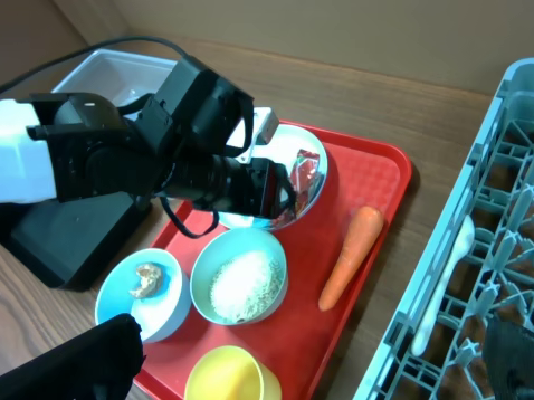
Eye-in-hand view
* **the bowl @ x=160, y=311 lateral displacement:** 7.7 inches to the left
* **the white utensil @ x=465, y=238 fingertip range:** 12.7 inches
* **tool tip to the bowl @ x=160, y=311 along axis:** 11.3 inches
